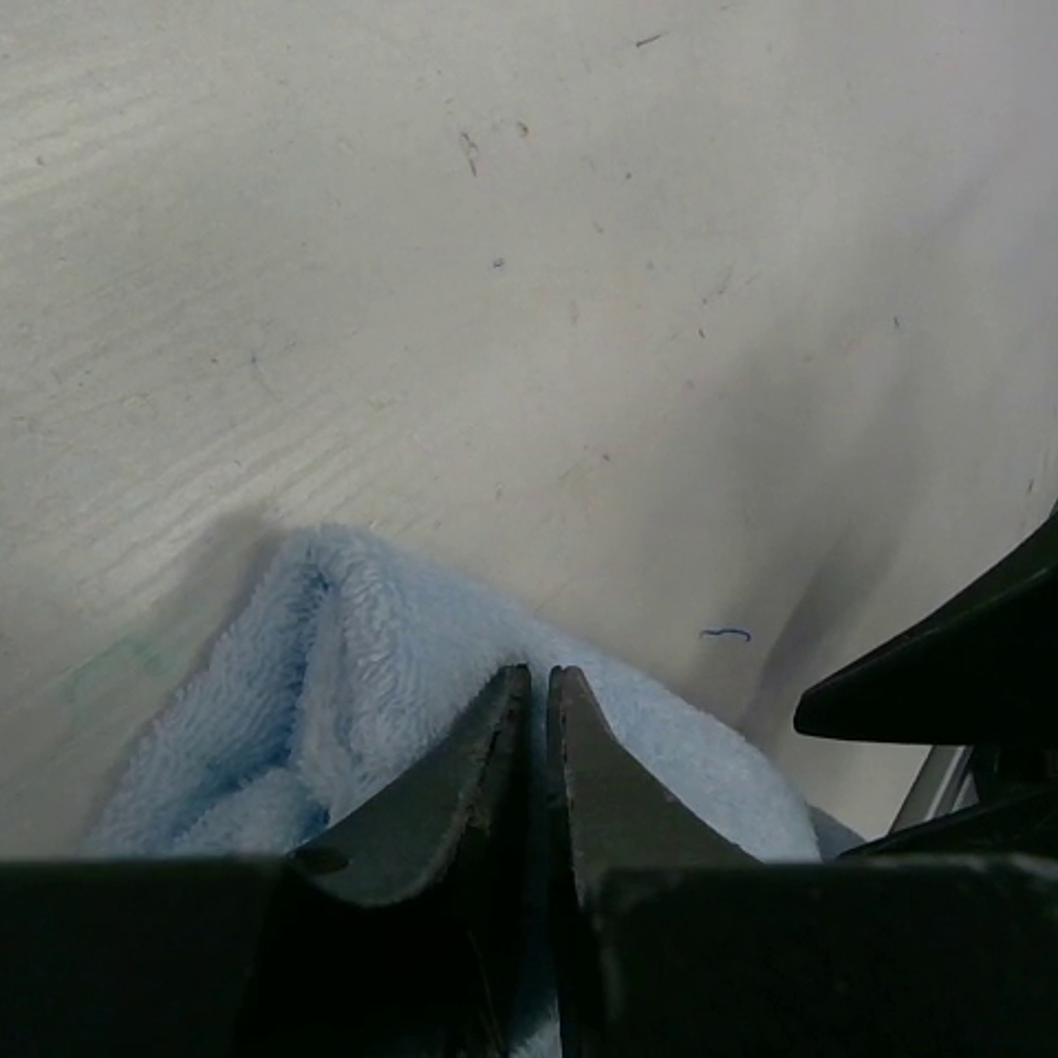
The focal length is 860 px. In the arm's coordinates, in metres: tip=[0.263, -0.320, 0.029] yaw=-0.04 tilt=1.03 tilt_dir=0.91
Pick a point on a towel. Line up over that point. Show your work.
Towel: at (362, 644)
Spot straight below the gripper: (461, 657)
Offset right in the image ≈ -0.029 m
Offset up in the image ≈ 0.009 m
Image right, in the arm's axes = (cos(yaw), sin(yaw)) = (cos(-0.04), sin(-0.04)) = (0.999, -0.040)
Image up, in the arm's axes = (-sin(yaw), cos(yaw)) = (0.040, 0.999)
Move = offset right × image right + offset up × image up = -0.029 × (0.999, -0.040) + 0.009 × (0.040, 0.999) = (-0.029, 0.010) m
New position = tip + move = (0.263, -0.320) + (-0.029, 0.010) = (0.234, -0.310) m
Length of the move = √((-0.029)² + 0.010²) = 0.031 m
Lined up already (within 0.02 m)? 0.031 ≥ 0.02, so no
